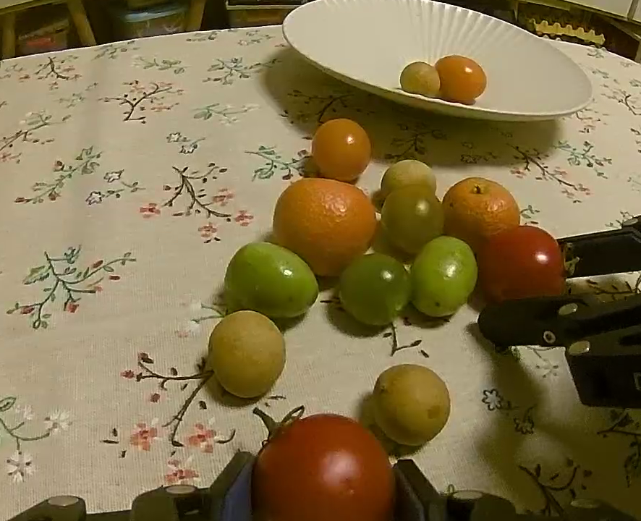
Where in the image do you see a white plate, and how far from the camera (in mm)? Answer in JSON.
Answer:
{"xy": [520, 58], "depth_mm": 372}

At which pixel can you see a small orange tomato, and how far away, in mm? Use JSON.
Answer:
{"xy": [459, 79], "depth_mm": 330}

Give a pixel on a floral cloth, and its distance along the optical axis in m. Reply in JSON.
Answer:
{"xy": [14, 255], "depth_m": 0.217}

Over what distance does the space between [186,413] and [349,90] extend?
0.248 meters

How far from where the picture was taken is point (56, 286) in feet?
0.676

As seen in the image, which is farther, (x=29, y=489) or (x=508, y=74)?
(x=508, y=74)

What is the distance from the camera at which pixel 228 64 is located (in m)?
0.370

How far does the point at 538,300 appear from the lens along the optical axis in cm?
18.0

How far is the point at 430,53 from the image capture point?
39.1 centimetres

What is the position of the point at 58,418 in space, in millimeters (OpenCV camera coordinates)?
(-90, 51, 163)

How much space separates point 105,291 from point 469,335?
14.6 cm

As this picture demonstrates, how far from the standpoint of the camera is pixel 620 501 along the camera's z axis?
0.152 metres

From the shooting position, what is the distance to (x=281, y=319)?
204mm

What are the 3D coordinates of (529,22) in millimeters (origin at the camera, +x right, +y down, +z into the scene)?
(576, -691, 1334)

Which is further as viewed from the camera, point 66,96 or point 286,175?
point 66,96

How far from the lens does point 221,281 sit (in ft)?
0.707

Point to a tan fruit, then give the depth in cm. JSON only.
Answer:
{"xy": [419, 79], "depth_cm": 32.6}

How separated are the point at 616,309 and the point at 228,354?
0.400 feet

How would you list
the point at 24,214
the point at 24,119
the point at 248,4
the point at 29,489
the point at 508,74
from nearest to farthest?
the point at 29,489
the point at 24,214
the point at 24,119
the point at 508,74
the point at 248,4

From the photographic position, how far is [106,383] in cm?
17.6

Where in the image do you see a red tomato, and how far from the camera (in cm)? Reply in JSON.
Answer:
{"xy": [325, 485], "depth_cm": 12.1}

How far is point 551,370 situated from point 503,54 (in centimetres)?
28.0
